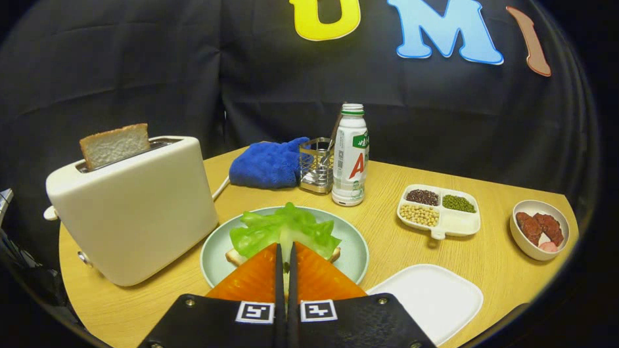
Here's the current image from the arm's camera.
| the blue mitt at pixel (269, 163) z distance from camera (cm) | 46.0 |
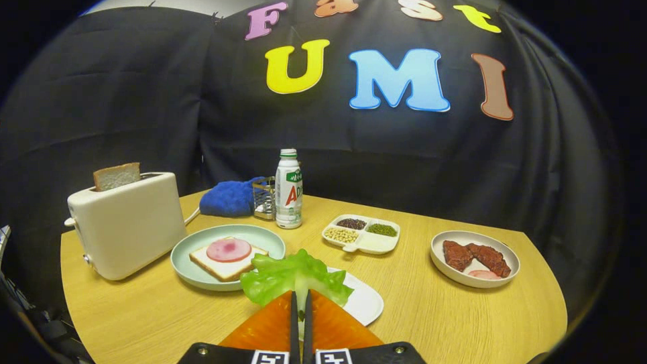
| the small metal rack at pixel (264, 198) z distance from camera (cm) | 55.9 |
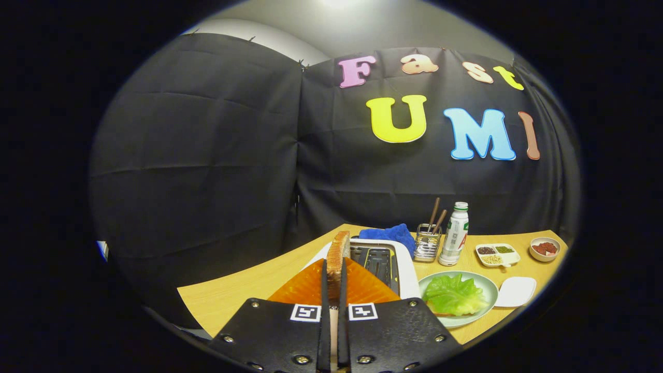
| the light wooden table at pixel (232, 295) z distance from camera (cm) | 27.1 |
